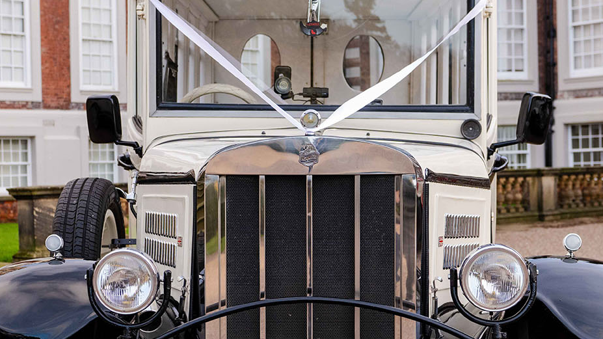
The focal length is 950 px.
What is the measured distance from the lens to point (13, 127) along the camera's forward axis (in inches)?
817

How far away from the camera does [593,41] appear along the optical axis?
2365 cm

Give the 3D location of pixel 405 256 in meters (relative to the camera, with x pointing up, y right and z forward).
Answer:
(-0.28, 0.33, 3.05)

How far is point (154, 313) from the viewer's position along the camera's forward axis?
3029 mm

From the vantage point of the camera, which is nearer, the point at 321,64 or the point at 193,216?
the point at 193,216

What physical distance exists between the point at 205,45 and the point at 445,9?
1019mm

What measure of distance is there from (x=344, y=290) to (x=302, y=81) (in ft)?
4.54

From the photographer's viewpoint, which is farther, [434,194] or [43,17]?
[43,17]

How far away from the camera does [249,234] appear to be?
3057 mm

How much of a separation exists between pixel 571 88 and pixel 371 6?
20.7 meters

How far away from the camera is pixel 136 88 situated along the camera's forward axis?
4.27m

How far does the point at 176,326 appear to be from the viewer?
3.18 m

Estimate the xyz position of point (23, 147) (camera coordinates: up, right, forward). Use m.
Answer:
(0.51, -6.31, 21.14)

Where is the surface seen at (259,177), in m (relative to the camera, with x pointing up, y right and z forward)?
(-0.03, -0.14, 3.06)

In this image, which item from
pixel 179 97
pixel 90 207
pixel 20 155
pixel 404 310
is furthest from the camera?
pixel 20 155

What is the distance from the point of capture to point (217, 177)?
3.07 meters

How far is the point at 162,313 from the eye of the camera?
3244mm

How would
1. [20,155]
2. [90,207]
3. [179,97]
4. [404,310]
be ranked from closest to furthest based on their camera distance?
[404,310], [179,97], [90,207], [20,155]

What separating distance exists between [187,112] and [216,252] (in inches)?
45.2

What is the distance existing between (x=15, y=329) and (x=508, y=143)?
2232 mm

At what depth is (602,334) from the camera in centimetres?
301

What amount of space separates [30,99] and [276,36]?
707 inches

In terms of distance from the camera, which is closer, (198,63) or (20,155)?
(198,63)
